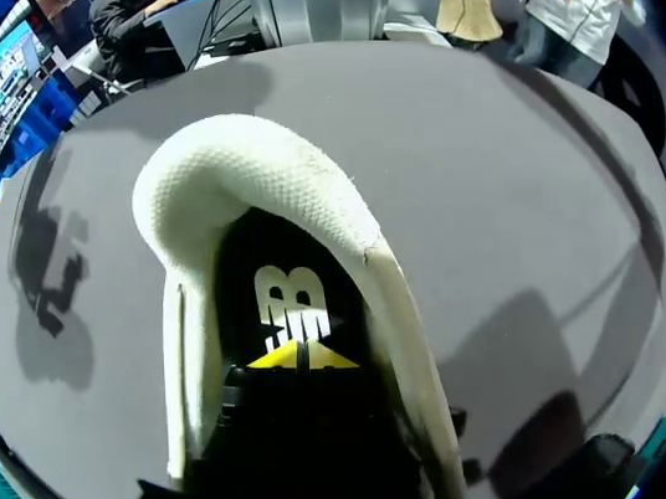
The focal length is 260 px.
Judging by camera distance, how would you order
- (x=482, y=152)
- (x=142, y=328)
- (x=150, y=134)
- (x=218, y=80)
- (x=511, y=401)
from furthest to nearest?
(x=218, y=80), (x=150, y=134), (x=482, y=152), (x=142, y=328), (x=511, y=401)

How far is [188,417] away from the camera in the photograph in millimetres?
59

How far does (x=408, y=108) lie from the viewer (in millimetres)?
197

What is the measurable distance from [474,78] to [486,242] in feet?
0.65

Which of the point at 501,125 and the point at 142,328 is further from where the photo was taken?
the point at 501,125

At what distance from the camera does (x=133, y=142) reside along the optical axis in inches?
8.08

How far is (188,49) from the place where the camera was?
694 mm

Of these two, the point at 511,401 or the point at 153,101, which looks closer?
the point at 511,401

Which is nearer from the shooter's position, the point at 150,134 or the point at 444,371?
the point at 444,371

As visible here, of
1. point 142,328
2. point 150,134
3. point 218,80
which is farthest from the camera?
point 218,80

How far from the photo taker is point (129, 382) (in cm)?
13.0

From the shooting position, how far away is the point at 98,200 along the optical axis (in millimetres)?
183

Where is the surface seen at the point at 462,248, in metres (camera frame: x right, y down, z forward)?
(0.084, 0.000, 0.156)

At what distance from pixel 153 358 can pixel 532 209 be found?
0.30 metres

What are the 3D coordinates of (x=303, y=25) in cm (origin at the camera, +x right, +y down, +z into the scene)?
(-5.4, -49.6, 42.2)

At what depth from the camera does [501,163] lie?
0.18 m

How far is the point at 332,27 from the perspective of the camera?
1.389 feet

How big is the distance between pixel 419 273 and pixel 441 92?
181 millimetres

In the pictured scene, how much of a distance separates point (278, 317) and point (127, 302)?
134 mm

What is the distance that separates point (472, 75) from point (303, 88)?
0.632ft

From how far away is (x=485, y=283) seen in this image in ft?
0.48

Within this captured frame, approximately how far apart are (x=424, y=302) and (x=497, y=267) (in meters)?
0.06

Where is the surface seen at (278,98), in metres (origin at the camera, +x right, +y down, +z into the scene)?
(-0.047, -0.137, 0.207)
